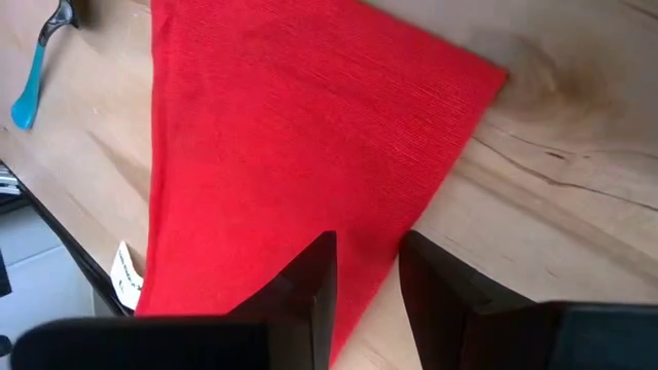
Left/right offset of the red napkin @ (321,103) with respect to the end effector, in cm? Tell me briefly.
Answer:
From here, 1.5 cm to the left.
How far is the blue-handled metal spoon from my fingertips, in cm? Answer in a sentence.
Answer:
I estimate 28.5 cm.
How far ahead of the fingertips is the red napkin, measured along the gripper's pointing direction, in cm? Tell me briefly.
Answer:
Around 1.6 cm forward.
